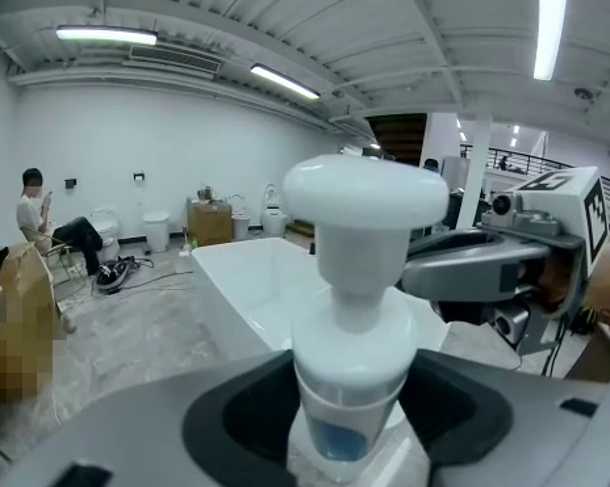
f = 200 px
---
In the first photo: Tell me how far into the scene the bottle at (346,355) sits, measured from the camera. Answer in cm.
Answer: roughly 9 cm
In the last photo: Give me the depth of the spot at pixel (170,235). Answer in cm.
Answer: roughly 330 cm
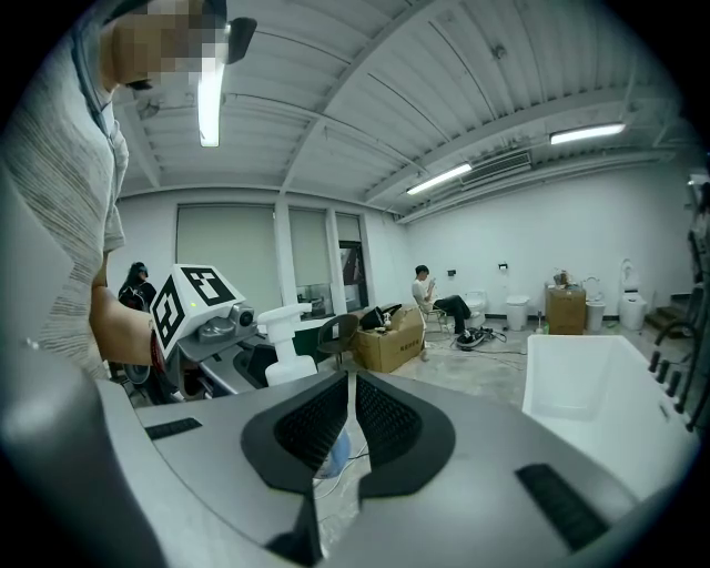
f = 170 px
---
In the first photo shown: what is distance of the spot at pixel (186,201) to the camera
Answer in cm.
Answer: roughly 333 cm
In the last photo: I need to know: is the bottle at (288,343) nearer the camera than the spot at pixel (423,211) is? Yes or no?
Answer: yes
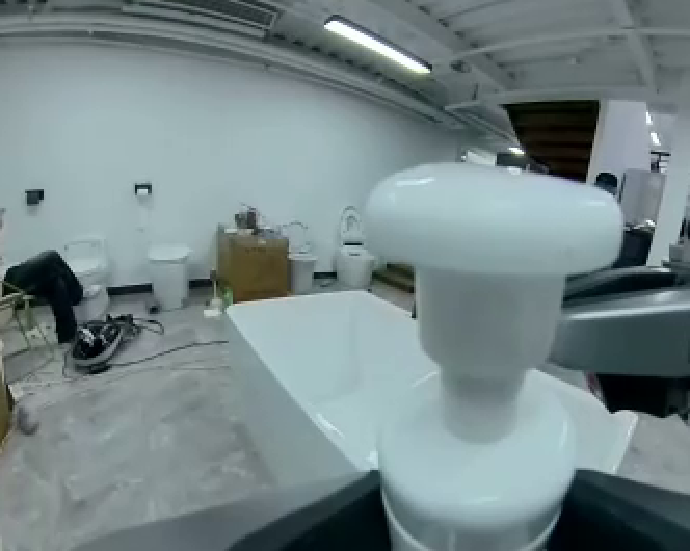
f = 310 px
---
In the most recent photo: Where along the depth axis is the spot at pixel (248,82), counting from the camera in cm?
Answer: roughly 345 cm
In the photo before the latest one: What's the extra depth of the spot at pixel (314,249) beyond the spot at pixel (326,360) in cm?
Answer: roughly 77 cm
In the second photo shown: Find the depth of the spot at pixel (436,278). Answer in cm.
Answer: roughly 383 cm
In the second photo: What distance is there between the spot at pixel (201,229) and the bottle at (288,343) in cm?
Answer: roughly 309 cm
